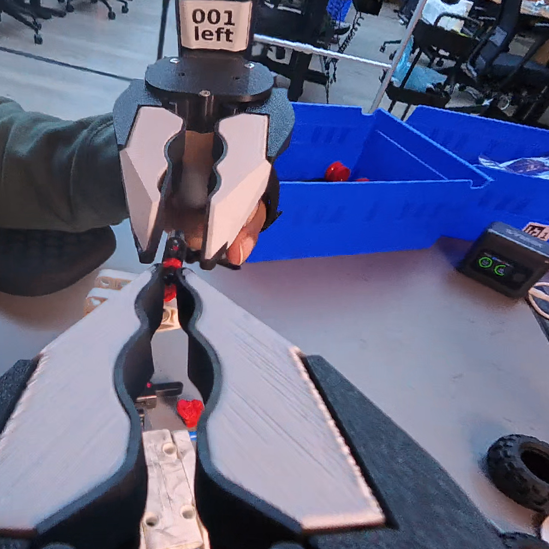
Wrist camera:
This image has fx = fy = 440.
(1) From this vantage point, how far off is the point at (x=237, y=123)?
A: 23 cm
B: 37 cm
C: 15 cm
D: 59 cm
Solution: A: 23 cm
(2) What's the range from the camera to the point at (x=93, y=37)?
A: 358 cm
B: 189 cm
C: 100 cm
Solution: A: 358 cm
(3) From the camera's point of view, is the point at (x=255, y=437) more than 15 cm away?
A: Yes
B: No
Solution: B: No
